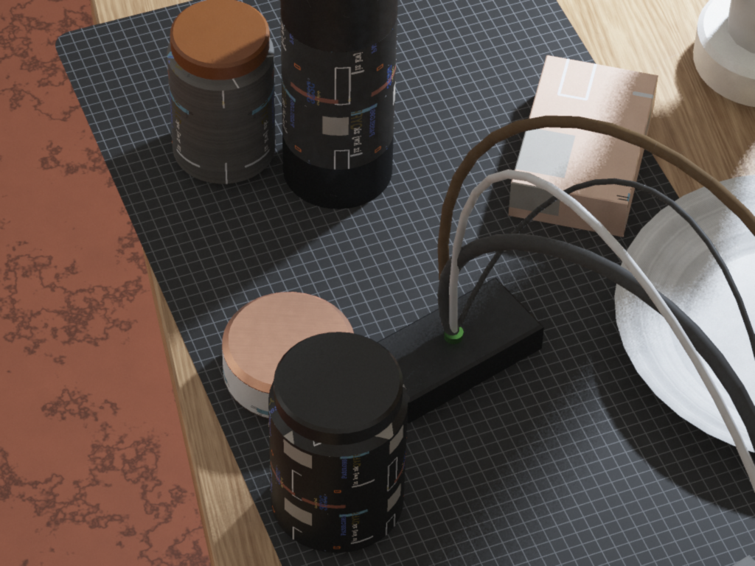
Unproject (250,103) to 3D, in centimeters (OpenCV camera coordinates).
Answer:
(-8.5, -11.9, 174.2)

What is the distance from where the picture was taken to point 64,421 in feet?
8.749

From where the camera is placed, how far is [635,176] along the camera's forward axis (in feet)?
5.863

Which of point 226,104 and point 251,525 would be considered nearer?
point 251,525

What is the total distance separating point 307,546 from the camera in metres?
1.600

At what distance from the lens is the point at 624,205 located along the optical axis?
1751 millimetres

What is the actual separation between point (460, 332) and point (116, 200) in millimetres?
1238

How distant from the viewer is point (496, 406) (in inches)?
66.15

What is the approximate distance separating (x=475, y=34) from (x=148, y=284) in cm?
95.9

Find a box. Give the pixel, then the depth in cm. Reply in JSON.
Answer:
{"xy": [582, 148], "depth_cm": 178.2}

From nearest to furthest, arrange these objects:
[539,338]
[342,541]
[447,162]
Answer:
[342,541]
[539,338]
[447,162]

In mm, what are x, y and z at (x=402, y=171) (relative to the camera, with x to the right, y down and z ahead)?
(18, -77, 1812)

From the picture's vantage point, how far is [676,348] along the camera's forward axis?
5.585ft

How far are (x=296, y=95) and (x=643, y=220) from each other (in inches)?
10.12

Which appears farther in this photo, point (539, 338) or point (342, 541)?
point (539, 338)

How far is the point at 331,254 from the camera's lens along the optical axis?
1.761 meters

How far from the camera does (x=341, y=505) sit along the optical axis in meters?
1.560

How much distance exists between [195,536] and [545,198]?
0.918m
